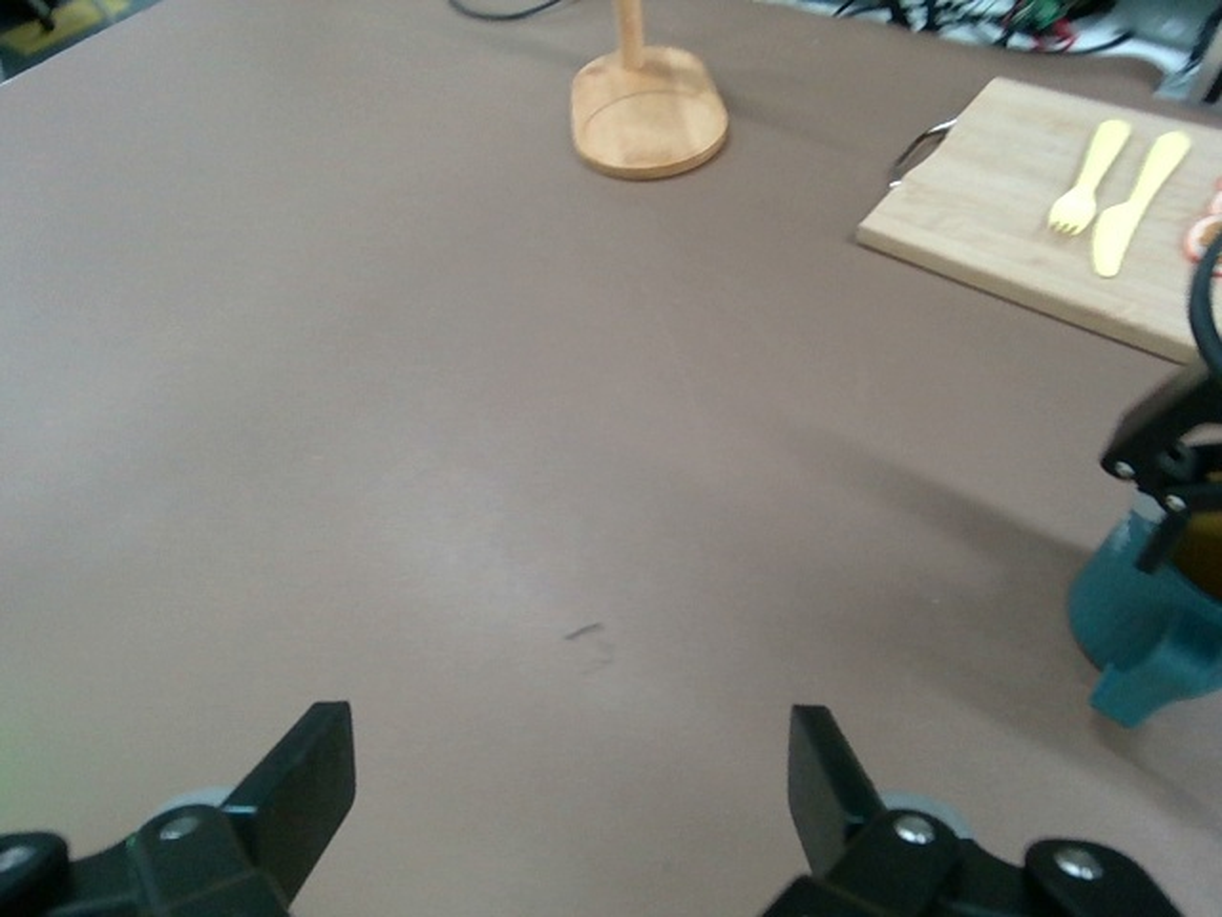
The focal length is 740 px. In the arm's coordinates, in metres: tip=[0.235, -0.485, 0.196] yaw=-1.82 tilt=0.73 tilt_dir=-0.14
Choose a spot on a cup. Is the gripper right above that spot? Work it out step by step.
Cup: pixel (1142, 618)
Spot straight below the gripper: (644, 876)
Gap right in the image ~ 0.219 m
Gap up in the image ~ 0.083 m
Image right, in the arm's axes = (cos(yaw), sin(yaw)) = (cos(-1.82), sin(-1.82)) = (-0.247, -0.969)
Image up, in the arm's axes = (-sin(yaw), cos(yaw)) = (0.969, -0.247)
Move = gap right * image right + gap up * image up = 0.219 * (-0.247, -0.969) + 0.083 * (0.969, -0.247) = (0.026, -0.233) m
New position = tip + move = (0.235, -0.485) + (0.026, -0.233) = (0.261, -0.718) m
Distance to move = sqrt(0.026**2 + (-0.233)**2) = 0.234 m
Lined up (within 0.02 m)? 0.234 >= 0.02, so no
